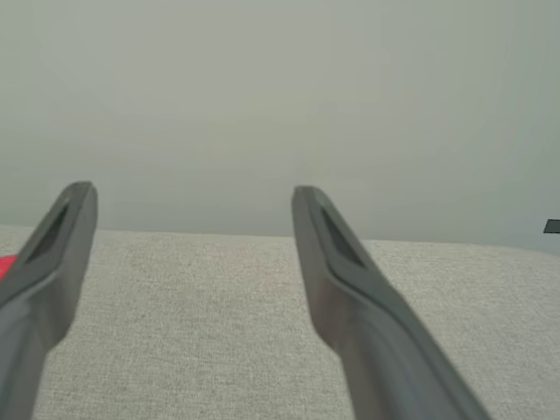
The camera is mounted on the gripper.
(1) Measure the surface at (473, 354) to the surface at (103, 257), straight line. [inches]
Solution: about 10.4 inches
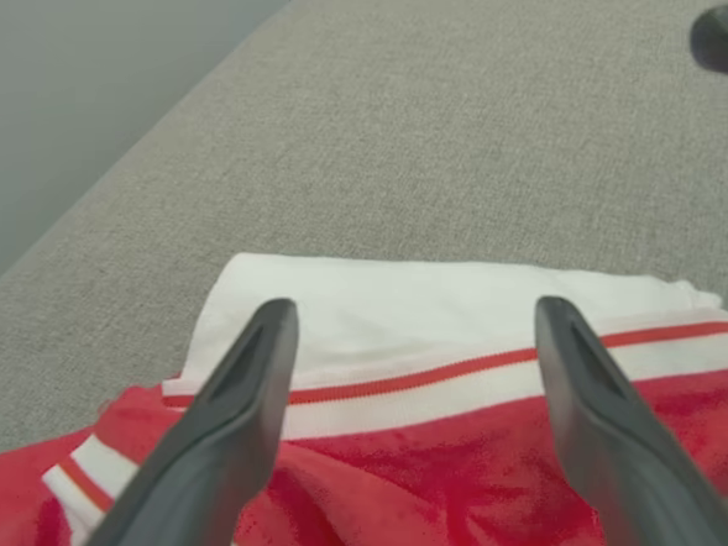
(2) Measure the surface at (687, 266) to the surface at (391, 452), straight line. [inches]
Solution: about 5.8 inches
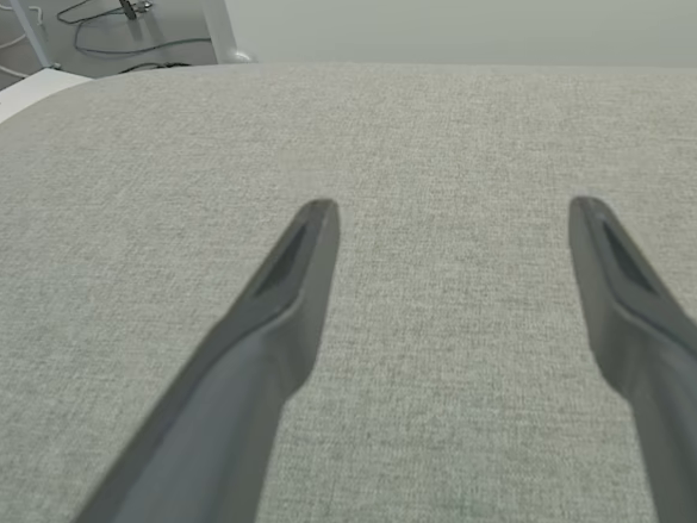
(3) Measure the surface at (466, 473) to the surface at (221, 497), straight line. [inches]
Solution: about 4.3 inches
